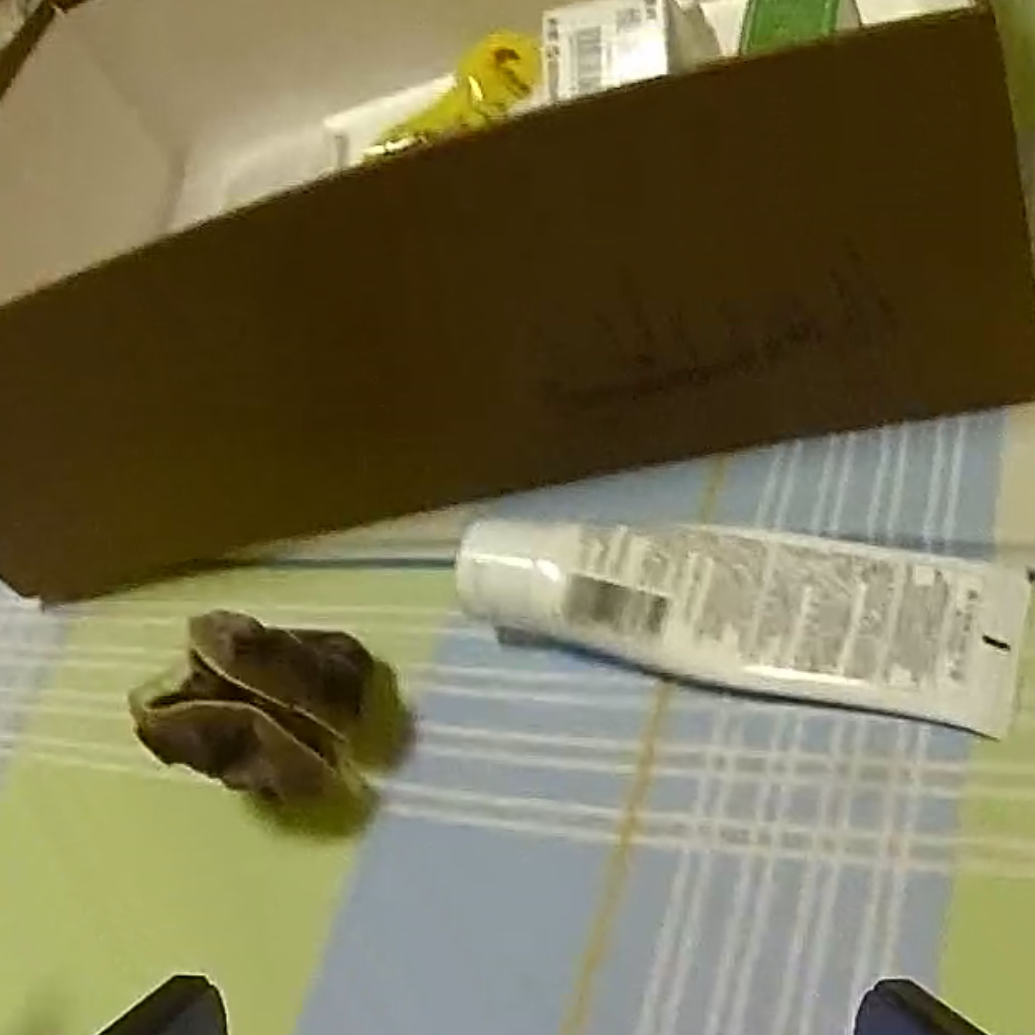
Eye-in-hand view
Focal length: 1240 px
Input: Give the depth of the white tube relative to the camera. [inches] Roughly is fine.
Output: Around 11 in
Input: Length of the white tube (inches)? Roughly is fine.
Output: Around 5 in
